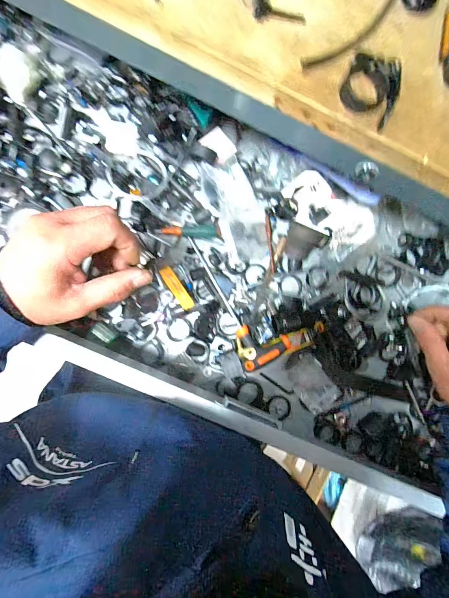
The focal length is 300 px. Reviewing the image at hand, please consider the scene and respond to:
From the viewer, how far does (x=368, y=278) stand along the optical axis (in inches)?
17.03

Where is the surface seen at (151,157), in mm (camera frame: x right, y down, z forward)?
(-99, -193, 407)

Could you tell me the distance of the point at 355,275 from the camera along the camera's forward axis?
434mm

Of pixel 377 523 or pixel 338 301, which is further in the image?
pixel 377 523

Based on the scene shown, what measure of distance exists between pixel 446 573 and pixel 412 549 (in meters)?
0.364

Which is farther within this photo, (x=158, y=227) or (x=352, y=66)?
(x=158, y=227)

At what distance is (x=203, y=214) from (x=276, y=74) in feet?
0.576

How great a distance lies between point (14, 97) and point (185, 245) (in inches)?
11.19

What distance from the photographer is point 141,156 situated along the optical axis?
40.5cm

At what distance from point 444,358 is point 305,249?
0.685ft

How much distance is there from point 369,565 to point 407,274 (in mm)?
606

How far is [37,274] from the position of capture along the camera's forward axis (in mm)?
227

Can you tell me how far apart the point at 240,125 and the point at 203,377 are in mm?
358

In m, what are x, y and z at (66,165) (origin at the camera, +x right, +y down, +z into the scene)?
(-0.209, -0.177, 0.394)

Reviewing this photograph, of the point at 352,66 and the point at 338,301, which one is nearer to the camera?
the point at 352,66

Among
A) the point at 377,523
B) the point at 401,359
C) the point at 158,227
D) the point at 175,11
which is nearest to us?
the point at 175,11

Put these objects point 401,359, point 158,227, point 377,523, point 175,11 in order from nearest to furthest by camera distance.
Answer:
point 175,11 < point 158,227 < point 401,359 < point 377,523

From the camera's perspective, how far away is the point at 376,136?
0.277 m

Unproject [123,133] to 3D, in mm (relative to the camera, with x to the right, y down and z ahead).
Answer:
(-136, -224, 401)

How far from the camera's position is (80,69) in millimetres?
405

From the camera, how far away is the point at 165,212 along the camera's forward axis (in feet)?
1.304

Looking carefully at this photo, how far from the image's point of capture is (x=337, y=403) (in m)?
0.431

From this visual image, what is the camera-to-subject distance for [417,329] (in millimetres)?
355
